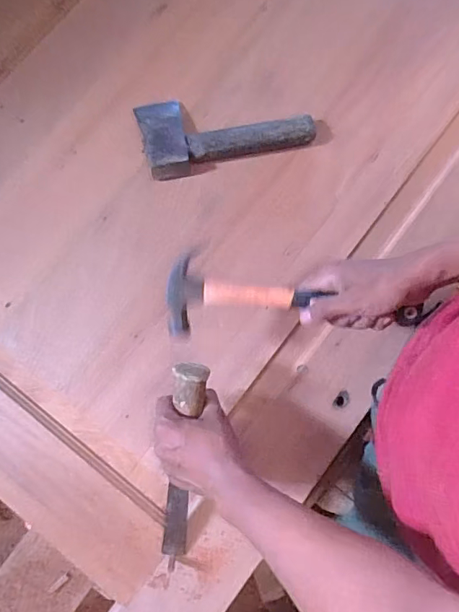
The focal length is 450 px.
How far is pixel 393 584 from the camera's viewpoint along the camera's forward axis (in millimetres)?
290

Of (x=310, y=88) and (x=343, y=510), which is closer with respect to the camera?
(x=343, y=510)

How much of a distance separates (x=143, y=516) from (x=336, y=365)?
12.48 inches

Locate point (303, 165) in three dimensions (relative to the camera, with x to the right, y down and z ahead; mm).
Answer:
(108, -204, 659)

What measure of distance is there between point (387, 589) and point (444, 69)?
28.71 inches

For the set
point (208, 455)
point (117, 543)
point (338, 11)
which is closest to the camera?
point (208, 455)

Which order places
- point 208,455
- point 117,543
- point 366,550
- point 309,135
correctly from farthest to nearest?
point 309,135 → point 117,543 → point 208,455 → point 366,550

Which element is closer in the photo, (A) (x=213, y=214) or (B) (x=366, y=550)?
(B) (x=366, y=550)

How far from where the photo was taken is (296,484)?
57.4 cm

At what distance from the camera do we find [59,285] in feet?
2.057

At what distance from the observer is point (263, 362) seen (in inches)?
24.00

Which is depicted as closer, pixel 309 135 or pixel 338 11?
pixel 309 135

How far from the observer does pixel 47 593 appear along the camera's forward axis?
680 mm

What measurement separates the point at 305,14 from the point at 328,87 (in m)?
0.124

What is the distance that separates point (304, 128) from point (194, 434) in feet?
1.458

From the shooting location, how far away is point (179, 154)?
62.2 cm

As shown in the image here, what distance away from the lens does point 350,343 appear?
1.957 ft

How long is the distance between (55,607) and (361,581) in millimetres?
582

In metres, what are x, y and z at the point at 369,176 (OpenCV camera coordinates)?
(0.205, -0.190, 0.665)

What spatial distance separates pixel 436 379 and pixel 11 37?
2.882 feet

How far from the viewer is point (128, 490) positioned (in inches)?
23.08

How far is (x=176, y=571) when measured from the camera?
56.2cm

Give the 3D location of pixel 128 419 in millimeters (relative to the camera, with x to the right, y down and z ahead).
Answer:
(-135, 151, 601)
